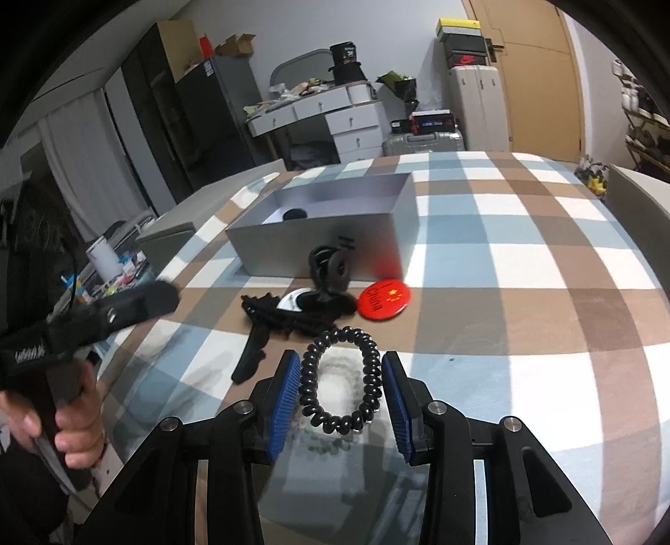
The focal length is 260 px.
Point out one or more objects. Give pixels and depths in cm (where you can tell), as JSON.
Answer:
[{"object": "white round badge", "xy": [292, 300]}, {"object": "open grey box", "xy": [328, 239], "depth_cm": 20.8}, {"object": "checked table", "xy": [523, 260], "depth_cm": 18.7}, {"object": "black spiral hair tie", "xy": [371, 364]}, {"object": "red China badge", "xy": [385, 300], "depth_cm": 19.2}]

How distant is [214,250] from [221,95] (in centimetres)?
187.2

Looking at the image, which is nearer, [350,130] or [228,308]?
[228,308]

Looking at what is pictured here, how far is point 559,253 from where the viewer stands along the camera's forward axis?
0.179 meters

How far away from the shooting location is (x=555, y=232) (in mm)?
200

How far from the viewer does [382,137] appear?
1465 millimetres

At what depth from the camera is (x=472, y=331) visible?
0.156 meters

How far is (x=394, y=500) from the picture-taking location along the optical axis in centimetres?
9.4

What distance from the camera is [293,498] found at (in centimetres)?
10.5

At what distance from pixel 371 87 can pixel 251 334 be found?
184.1 cm

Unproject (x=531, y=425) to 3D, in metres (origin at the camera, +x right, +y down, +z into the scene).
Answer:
(0.103, 0.073, 0.097)

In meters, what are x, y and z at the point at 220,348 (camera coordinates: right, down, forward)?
(-0.110, 0.052, 0.211)

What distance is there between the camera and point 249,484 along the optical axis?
0.158 feet

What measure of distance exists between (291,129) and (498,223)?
7.375 feet

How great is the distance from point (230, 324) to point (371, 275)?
142 millimetres

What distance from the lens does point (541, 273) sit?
0.170 meters

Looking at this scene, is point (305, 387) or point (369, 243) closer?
point (305, 387)

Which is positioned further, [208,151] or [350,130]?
[208,151]
